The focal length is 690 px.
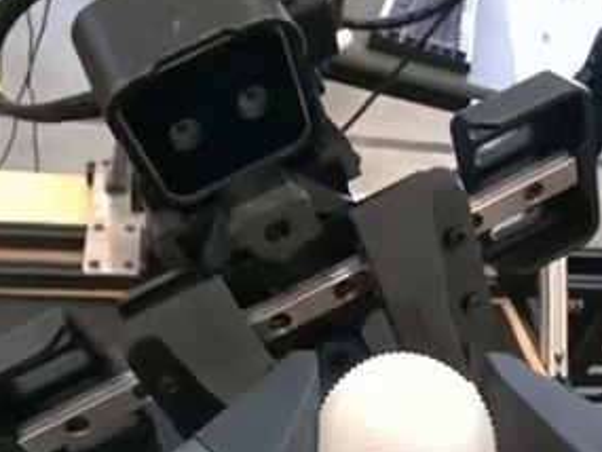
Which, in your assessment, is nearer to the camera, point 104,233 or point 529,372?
point 529,372

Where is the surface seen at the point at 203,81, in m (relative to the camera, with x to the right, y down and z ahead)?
(-0.021, -0.032, 0.155)

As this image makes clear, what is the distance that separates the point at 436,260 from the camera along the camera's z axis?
0.518 ft

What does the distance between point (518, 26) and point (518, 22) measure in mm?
25

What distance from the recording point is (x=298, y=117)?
0.571 feet

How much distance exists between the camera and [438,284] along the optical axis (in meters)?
0.156

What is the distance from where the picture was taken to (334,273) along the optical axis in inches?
7.06

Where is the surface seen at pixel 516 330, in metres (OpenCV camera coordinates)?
(0.224, 0.108, 0.693)

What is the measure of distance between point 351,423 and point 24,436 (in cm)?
11.4

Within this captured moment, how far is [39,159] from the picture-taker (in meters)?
2.249

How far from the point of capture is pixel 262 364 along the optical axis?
6.22 inches

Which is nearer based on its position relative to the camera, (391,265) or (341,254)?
(391,265)

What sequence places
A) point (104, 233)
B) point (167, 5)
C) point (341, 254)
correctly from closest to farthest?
point (167, 5) → point (341, 254) → point (104, 233)

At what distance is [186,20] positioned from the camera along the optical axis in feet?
0.505

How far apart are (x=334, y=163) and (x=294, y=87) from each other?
0.026 m

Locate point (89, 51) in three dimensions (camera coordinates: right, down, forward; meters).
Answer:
(-0.046, -0.038, 0.156)

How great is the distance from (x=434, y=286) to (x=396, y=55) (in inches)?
35.82

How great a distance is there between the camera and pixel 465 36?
1.065 meters

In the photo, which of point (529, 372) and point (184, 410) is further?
point (184, 410)

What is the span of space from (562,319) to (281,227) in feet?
1.883

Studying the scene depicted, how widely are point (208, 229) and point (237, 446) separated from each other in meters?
0.108

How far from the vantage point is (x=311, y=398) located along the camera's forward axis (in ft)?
0.294

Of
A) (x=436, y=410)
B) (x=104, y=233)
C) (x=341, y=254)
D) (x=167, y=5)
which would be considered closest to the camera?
(x=436, y=410)
